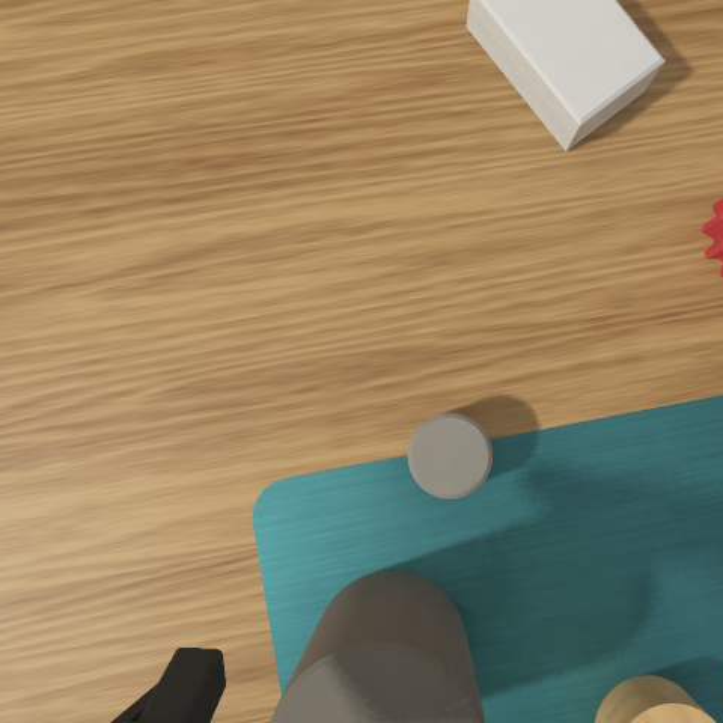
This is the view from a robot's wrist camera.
**Does the block at <567, 57> appear on the left or right relative to the tool tip? Tell me briefly.**
The block at <567, 57> lies to the gripper's right.

**Does the cylinder at <384, 658> appear on the left or right relative to the tool tip? Tell me briefly.**
The cylinder at <384, 658> lies to the gripper's left.

**Does pixel <283, 216> appear on the left or right relative to the tool tip? Tell me briefly.**
Pixel <283, 216> lies to the gripper's left.

**Does pixel <244, 306> appear on the left or right relative to the tool tip? Tell me briefly.**
Pixel <244, 306> lies to the gripper's left.

**Does pixel <74, 77> appear on the left or right relative to the tool tip? Tell me briefly.**
Pixel <74, 77> lies to the gripper's left.

**Work out how far left or right the cylinder at <449, 455> is from the claw. Use a full sentence.**
To line the gripper up with the cylinder at <449, 455>, it needs to move 0.8 centimetres left.

**Which way in the onboard image, up or down, gets the tool pointing at pixel <283, 216>? Use a full sentence.**
In the camera picture, the vertical way to aim at pixel <283, 216> is up.

**Suppose you drive the end effector forward by 4 centimetres. Would you still come up short of the cylinder at <384, 658>?**
no

